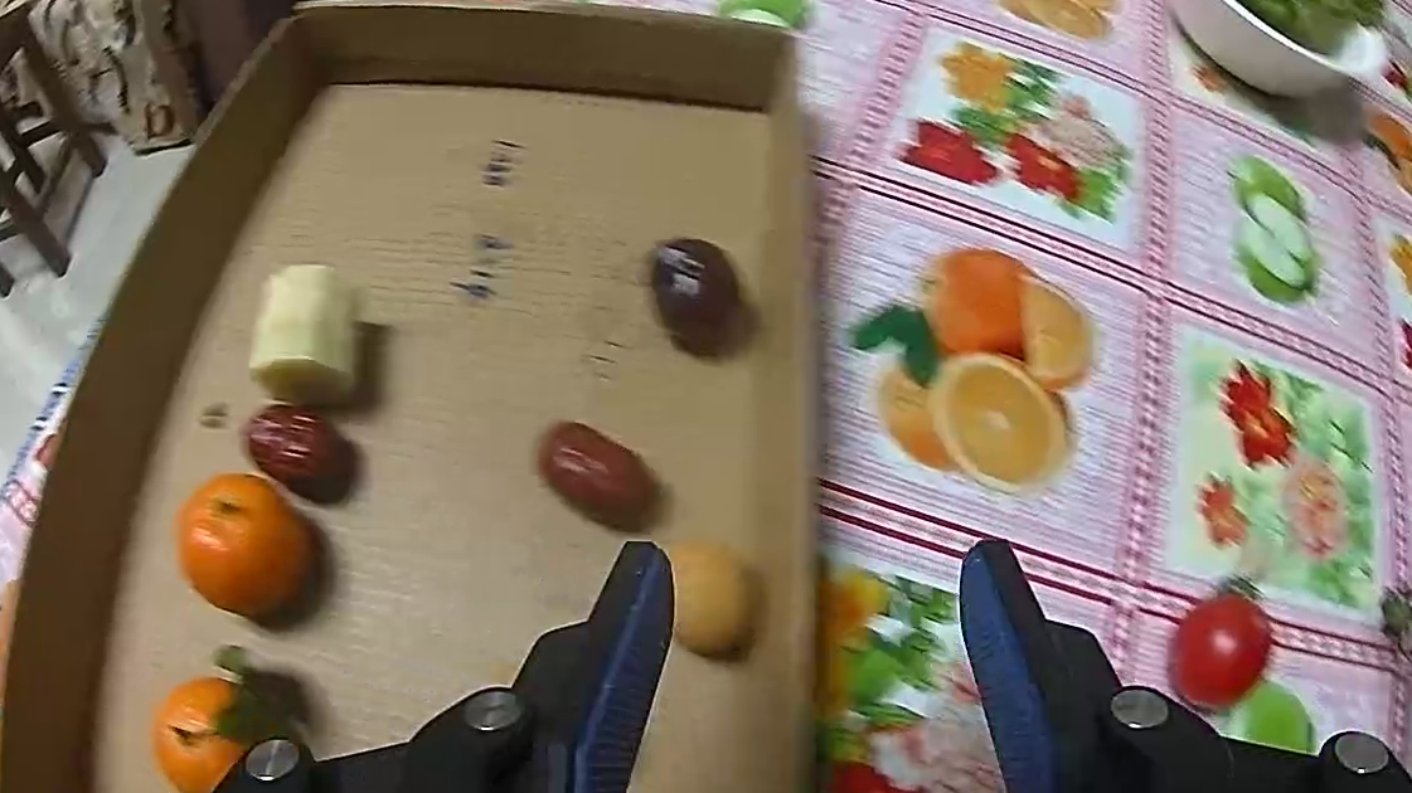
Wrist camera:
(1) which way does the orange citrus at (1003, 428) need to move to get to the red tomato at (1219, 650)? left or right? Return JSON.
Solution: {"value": "right"}
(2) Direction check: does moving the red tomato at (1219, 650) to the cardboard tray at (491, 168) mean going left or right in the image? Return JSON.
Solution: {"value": "left"}
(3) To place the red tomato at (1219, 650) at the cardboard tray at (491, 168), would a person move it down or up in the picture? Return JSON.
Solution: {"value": "up"}
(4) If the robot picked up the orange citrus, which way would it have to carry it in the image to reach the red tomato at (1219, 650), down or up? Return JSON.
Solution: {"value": "down"}
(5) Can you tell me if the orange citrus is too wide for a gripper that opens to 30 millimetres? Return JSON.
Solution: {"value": true}
